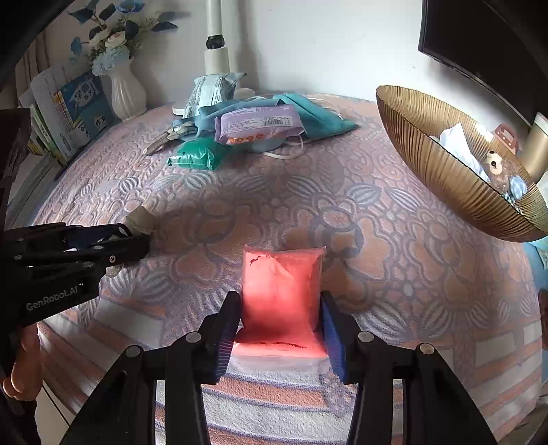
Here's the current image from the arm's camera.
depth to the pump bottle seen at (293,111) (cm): no pump bottle in this image
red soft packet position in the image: (279,291)
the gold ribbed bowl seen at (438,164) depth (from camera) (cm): 11.0
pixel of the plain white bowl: not in view
